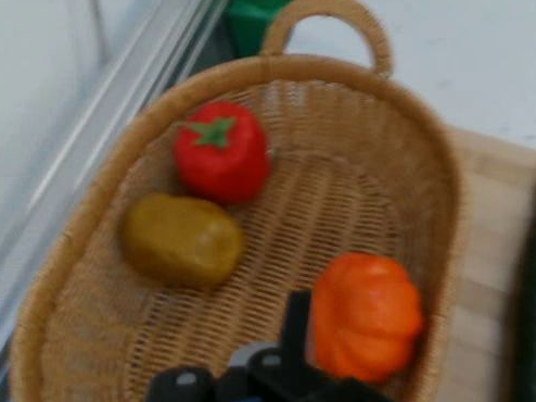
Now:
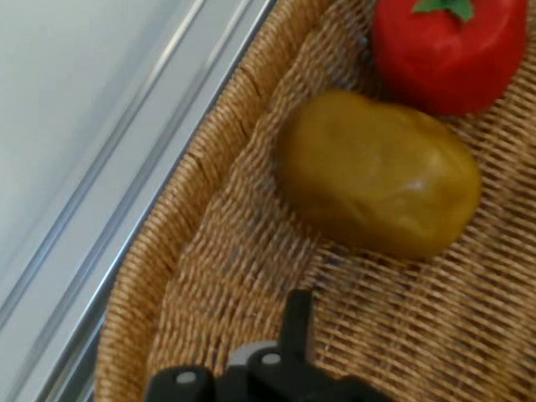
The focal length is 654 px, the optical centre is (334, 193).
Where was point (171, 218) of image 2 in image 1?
[53, 272]
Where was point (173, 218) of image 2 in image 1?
[53, 272]
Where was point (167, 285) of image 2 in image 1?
[51, 314]
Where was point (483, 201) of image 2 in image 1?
[250, 251]
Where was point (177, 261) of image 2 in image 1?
[57, 299]
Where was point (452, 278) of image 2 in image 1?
[235, 298]
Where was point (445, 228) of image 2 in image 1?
[222, 263]
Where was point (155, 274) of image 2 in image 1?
[44, 306]
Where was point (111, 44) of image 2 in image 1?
[0, 182]
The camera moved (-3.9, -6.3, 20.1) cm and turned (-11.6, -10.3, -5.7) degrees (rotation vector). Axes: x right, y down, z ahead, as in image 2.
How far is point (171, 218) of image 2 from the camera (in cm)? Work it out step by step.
Same point in image 1: (53, 272)
Lens distortion: small
With the camera's turn undone = (53, 272) rotated by (11.6, 10.3, 5.7) degrees = (184, 117)
Shift in y = 117 − 218 = -101 px
Pixels from centre = 117 − 193 = -76 px
Depth = (focal length × move down − pixels from centre × move ahead) / shift = (654 × (-6.3) − (-76) × 20.1) / (-101) = (-4120.2 − (-1527.6)) / (-101) = -2592.6 / (-101) = 25.7 cm
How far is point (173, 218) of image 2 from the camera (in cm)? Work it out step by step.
Same point in image 1: (53, 272)
Lens distortion: small
With the camera's turn undone = (53, 272) rotated by (11.6, 10.3, 5.7) degrees = (184, 117)
Shift in y = 117 − 218 = -101 px
Pixels from centre = 117 − 193 = -76 px
Depth = (focal length × move down − pixels from centre × move ahead) / shift = (654 × (-6.3) − (-76) × 20.1) / (-101) = (-4120.2 − (-1527.6)) / (-101) = -2592.6 / (-101) = 25.7 cm
